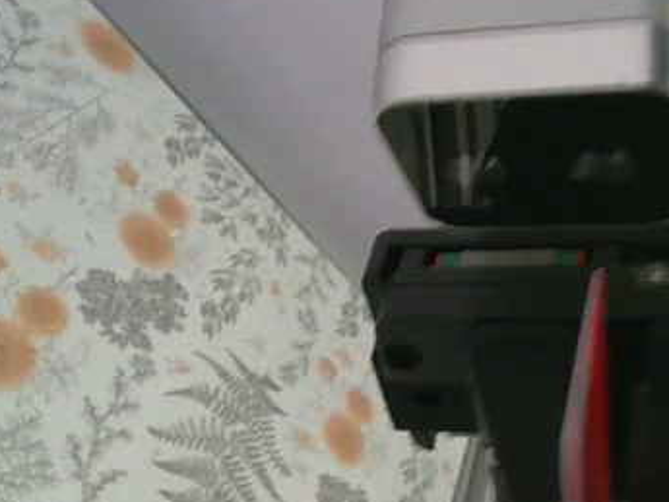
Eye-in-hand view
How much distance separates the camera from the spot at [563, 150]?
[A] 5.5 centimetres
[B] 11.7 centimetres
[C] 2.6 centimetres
[B]
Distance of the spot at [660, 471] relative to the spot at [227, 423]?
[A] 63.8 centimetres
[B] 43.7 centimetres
[B]
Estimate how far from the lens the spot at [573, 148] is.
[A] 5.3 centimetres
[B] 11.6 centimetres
[B]
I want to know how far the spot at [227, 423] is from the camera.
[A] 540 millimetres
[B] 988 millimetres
[A]
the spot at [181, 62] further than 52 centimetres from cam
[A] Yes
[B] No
[A]
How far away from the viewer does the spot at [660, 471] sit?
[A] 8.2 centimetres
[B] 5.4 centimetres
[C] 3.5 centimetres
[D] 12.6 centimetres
[D]
